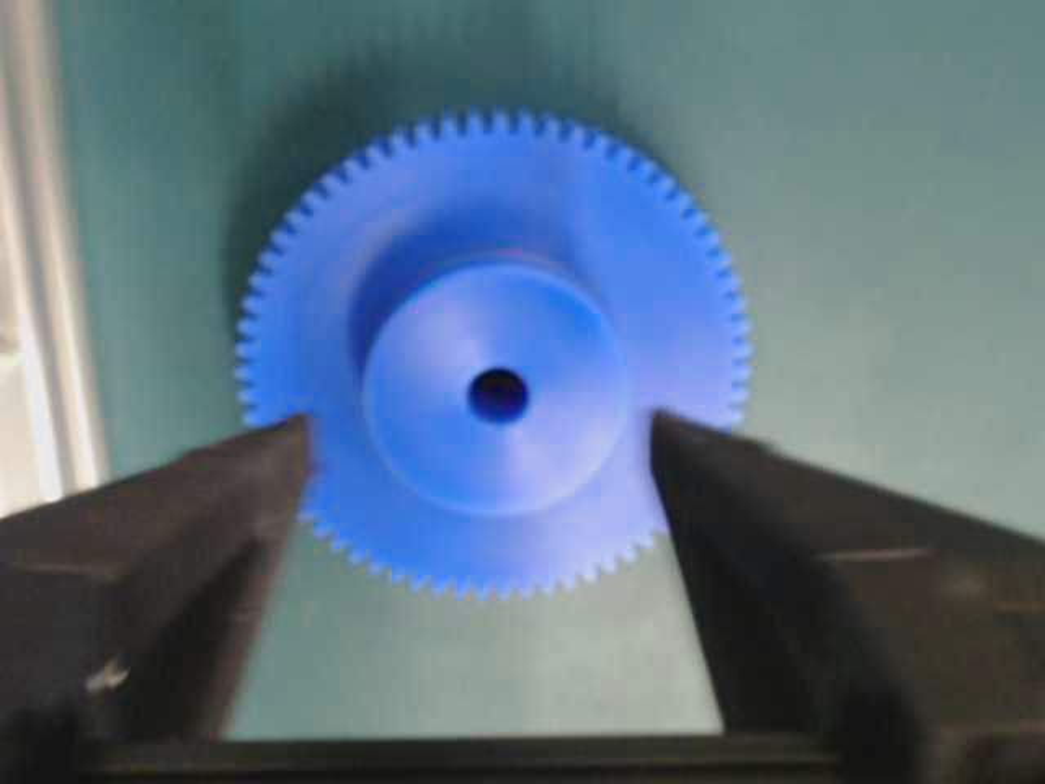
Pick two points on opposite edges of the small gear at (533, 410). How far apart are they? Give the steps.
Real size ≈ 10.3 cm
Opposite edges: (367, 145), (626, 557)
Apparent size = sqrt((626 - 367)^2 + (557 - 145)^2) = 487 px
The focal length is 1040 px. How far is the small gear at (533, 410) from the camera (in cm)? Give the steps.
Depth = focal length * real size / apparent size = 1040 * 10.3 / 487 = 22.0 cm
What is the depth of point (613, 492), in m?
0.221
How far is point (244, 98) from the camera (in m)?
0.204
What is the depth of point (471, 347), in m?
0.200
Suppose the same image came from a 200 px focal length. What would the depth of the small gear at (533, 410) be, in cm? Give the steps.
Depth = focal length * real size / apparent size = 200 * 10.3 / 487 = 4.2 cm
